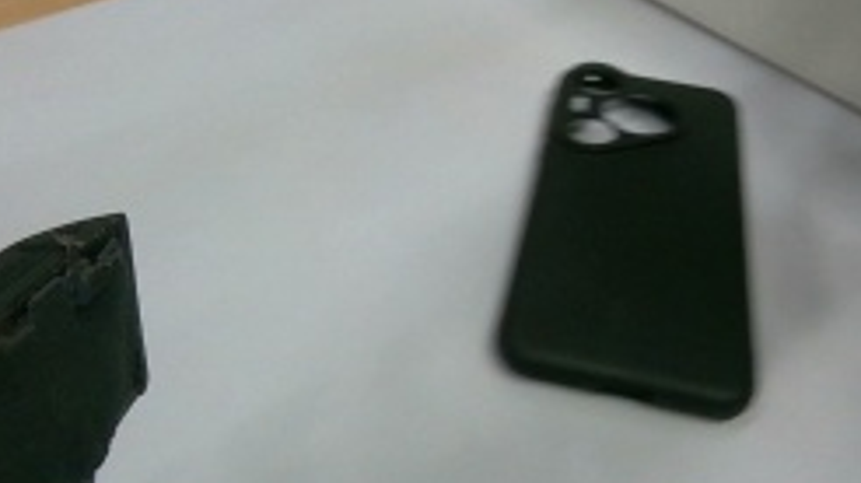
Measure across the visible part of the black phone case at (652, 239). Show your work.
Actual size ≈ 7.3 cm
Edge pixels: (531, 212), (746, 261)
Size in the image = √((746 - 531)² + (261 - 212)²) = 221 px
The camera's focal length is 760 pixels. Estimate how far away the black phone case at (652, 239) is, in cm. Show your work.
Distance from the camera = focal length × actual size / size in the image = 760 × 7.3 / 221 = 25.1 cm
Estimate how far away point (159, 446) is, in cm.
20.8
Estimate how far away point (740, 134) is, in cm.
30.4
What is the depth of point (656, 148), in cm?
29.4
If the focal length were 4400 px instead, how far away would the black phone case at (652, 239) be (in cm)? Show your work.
Distance from the camera = focal length × actual size / size in the image = 4400 × 7.3 / 221 = 145.3 cm
